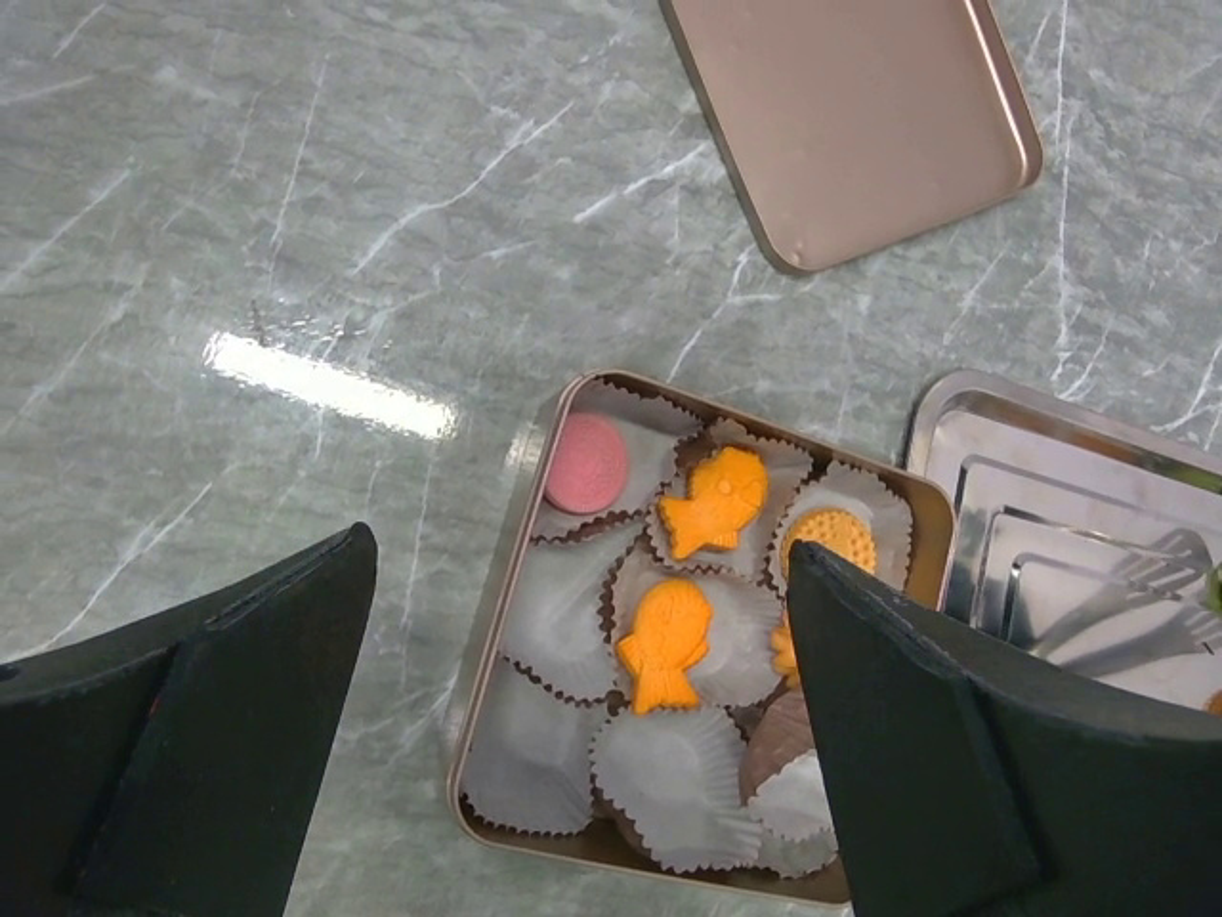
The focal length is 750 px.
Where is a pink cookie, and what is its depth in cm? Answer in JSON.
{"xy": [587, 478], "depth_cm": 32.3}
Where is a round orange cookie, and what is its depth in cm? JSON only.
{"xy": [837, 530], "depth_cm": 35.9}
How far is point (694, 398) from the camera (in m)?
0.297
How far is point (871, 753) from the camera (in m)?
0.101
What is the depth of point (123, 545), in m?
0.290
